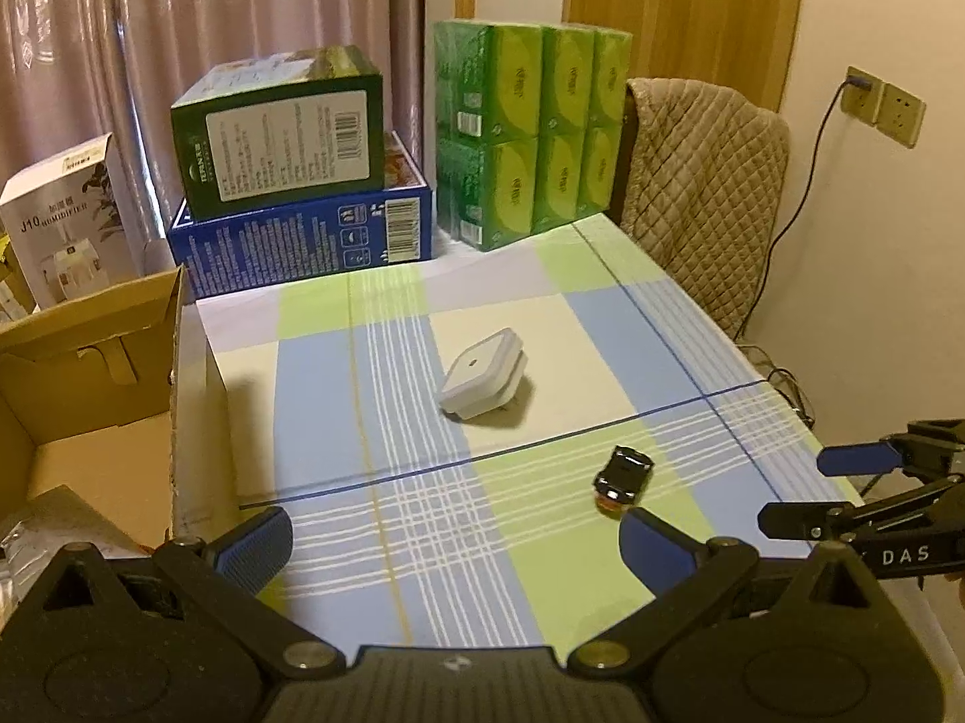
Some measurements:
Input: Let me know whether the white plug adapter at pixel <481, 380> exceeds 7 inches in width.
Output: Nope.
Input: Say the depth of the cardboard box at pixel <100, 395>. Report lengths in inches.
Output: The camera is 13.3 inches from the cardboard box at pixel <100, 395>.
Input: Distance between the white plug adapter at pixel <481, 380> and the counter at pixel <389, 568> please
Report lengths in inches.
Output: I'd say 5.6 inches.
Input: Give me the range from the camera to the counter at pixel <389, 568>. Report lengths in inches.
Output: It's 11.9 inches away.
